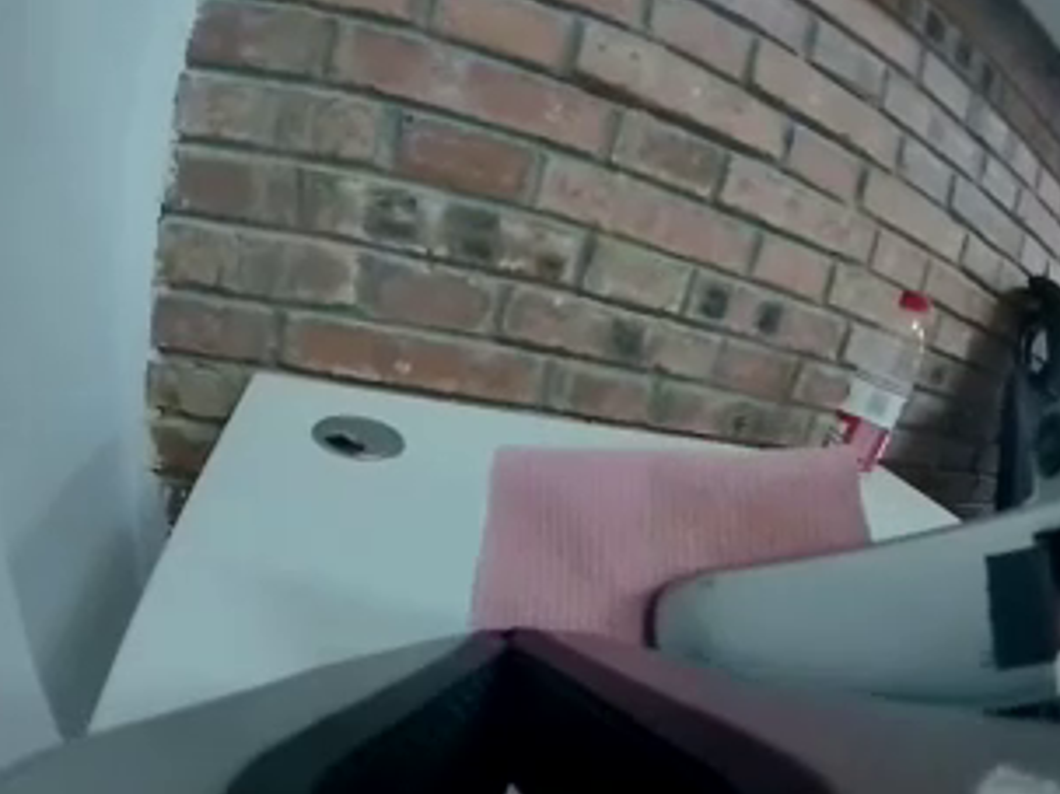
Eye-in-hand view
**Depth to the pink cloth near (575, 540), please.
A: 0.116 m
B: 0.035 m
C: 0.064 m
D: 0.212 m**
A

